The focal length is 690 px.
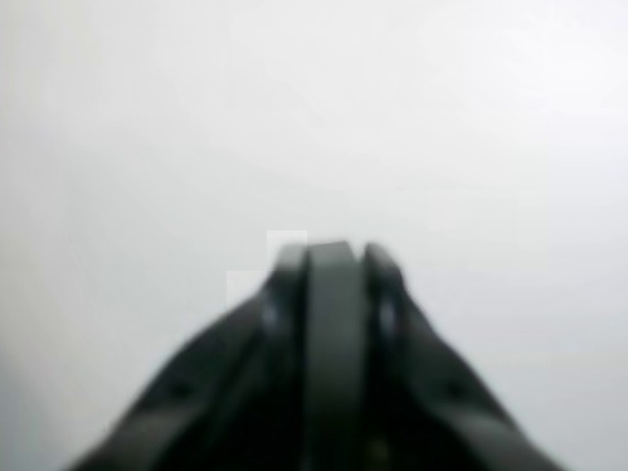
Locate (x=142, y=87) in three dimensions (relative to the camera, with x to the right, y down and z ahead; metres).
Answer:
(-0.089, -0.075, 0.370)

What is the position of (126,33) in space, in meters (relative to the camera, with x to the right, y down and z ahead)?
(-0.100, -0.106, 0.383)

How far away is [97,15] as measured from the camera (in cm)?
39.8

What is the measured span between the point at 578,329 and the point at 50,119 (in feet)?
1.034

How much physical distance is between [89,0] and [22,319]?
0.604 feet

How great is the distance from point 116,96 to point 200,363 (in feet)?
1.043

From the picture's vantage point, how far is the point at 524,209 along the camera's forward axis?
0.248 meters

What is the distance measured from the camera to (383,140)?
285mm

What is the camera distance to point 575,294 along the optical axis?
23.2 centimetres

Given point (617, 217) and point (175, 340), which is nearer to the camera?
point (617, 217)

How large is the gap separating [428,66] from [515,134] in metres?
0.047

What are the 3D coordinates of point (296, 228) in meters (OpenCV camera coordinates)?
(-0.008, -0.002, 0.301)

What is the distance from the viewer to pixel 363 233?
11.10 inches

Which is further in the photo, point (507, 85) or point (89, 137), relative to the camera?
point (89, 137)

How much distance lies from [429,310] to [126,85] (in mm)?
214

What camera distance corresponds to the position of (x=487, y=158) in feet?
0.849

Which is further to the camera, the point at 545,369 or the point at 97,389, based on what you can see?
the point at 97,389

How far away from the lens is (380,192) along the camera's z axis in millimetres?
282

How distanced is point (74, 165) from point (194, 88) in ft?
0.301

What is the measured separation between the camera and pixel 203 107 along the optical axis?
34.4cm

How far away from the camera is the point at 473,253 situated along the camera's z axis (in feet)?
0.836
